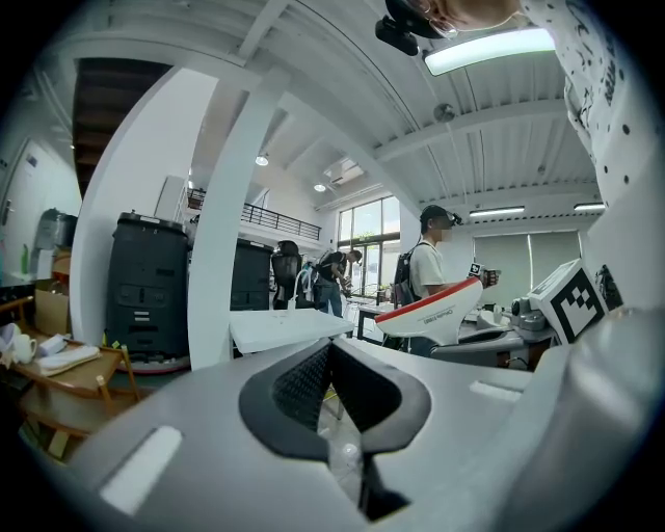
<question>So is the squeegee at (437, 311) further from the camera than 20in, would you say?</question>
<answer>no</answer>
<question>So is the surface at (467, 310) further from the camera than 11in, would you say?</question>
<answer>no</answer>
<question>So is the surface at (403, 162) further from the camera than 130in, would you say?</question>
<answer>no</answer>
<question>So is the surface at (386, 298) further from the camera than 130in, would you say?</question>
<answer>no</answer>
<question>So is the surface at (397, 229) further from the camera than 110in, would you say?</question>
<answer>yes</answer>
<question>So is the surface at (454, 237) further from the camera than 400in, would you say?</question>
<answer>no</answer>
